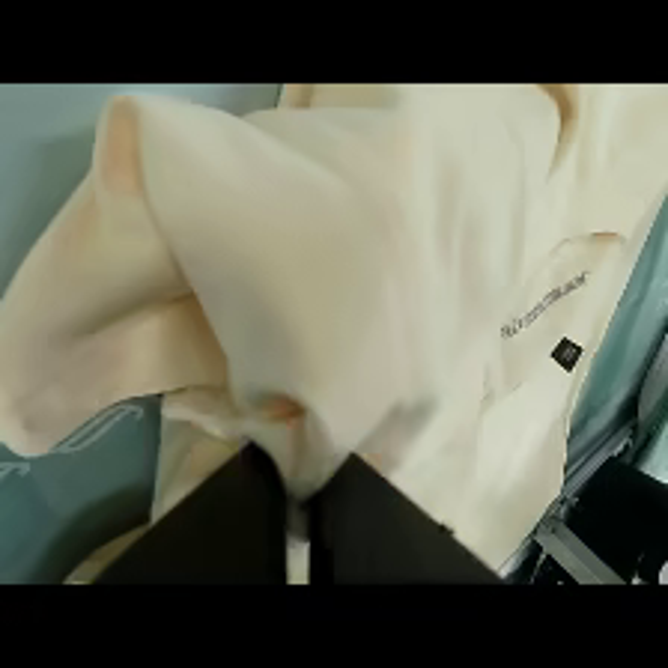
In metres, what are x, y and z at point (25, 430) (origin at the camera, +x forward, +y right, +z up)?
(0.174, -0.070, -0.021)

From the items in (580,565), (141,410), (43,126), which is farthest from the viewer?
(580,565)

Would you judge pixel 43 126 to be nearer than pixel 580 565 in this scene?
Yes

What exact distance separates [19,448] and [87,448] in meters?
0.026

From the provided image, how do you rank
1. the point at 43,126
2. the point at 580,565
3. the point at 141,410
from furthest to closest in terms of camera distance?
the point at 580,565 > the point at 141,410 > the point at 43,126

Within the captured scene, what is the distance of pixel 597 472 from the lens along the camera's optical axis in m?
0.690

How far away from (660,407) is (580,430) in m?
0.187

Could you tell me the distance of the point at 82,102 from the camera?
15.7 cm

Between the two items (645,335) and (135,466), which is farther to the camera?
(645,335)

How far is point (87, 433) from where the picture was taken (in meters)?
0.199

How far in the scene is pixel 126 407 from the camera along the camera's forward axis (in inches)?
8.08

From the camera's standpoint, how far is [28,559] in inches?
7.97

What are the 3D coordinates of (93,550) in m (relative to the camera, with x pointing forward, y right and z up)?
(0.221, -0.067, -0.063)

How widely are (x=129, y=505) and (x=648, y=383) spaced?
0.621m

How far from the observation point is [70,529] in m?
0.210

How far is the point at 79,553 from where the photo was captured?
0.217 meters

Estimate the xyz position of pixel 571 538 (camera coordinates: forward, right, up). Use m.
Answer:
(0.626, 0.227, -0.169)

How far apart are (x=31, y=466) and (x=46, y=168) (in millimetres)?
80

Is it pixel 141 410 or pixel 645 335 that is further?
pixel 645 335

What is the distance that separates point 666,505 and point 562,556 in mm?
108

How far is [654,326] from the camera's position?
0.623m

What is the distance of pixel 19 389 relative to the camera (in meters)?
0.167

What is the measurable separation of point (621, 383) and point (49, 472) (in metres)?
0.552
